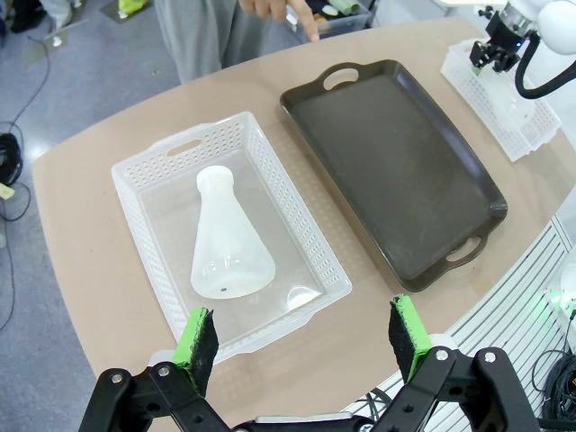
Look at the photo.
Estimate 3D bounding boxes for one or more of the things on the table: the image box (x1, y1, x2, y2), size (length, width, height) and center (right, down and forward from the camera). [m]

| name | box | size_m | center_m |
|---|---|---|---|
| brown serving tray | [281, 60, 508, 292] | [0.414, 0.295, 0.028] | [0.192, -0.104, 0.530] |

